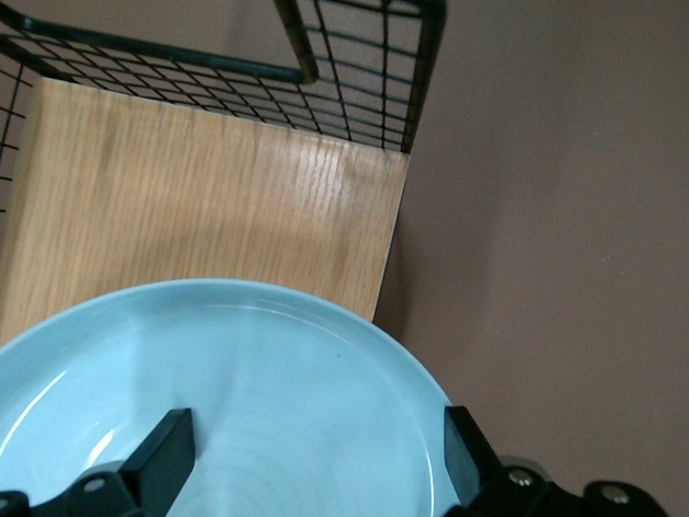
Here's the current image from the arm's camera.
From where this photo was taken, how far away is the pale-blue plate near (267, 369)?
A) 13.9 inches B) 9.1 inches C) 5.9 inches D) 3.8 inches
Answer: C
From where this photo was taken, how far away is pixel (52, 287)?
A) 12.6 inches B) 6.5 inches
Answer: B
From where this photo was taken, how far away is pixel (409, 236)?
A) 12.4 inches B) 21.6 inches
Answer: A
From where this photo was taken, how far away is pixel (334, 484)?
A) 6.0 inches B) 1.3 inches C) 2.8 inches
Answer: A
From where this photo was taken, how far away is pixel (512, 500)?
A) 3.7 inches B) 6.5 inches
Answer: A
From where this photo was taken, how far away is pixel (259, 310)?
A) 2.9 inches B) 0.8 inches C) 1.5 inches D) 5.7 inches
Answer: D
